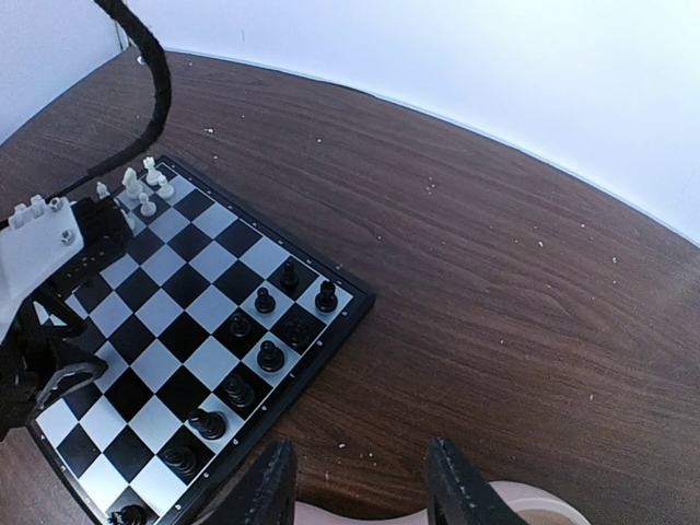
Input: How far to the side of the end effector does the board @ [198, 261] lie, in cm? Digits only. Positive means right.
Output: -14
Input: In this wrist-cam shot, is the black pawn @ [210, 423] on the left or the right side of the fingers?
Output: left
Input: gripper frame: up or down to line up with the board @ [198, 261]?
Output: down
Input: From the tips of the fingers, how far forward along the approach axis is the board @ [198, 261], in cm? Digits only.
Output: 21
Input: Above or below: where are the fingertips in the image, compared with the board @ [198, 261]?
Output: below
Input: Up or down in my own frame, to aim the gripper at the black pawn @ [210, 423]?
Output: down
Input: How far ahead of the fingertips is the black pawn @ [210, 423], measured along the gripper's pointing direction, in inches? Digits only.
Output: 4
